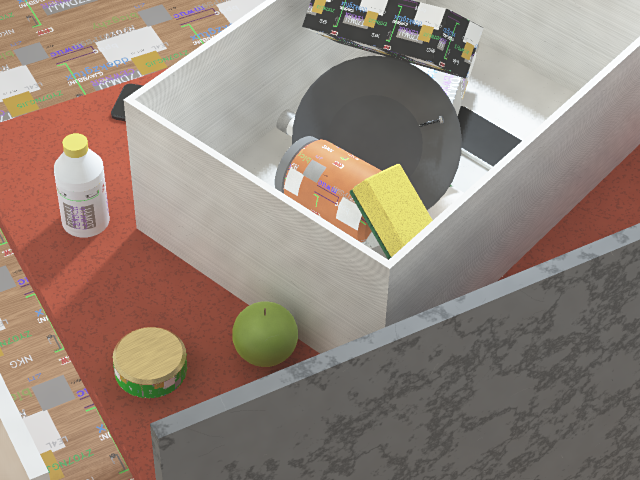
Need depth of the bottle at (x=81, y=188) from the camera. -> 184 cm.
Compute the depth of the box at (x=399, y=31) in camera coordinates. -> 179 cm.
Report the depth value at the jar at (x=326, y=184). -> 173 cm.
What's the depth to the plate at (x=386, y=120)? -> 188 cm.
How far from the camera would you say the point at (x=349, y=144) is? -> 187 cm.
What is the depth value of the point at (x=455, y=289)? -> 177 cm.
